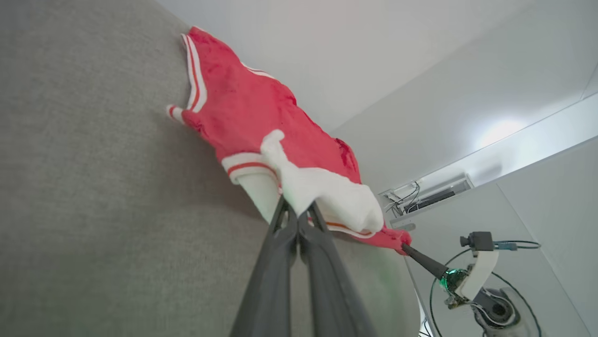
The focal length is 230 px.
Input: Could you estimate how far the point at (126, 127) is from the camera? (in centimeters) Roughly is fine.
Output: 17cm, roughly.
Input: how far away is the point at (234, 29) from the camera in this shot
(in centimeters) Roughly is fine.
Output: I'd say 48cm.
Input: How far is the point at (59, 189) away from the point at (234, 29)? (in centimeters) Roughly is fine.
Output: Roughly 45cm in a straight line.
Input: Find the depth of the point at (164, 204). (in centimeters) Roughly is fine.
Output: Somewhere near 17cm.
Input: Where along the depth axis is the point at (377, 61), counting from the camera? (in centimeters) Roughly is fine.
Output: The point at (377, 61) sits about 62cm away.
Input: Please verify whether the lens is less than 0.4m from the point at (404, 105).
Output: no
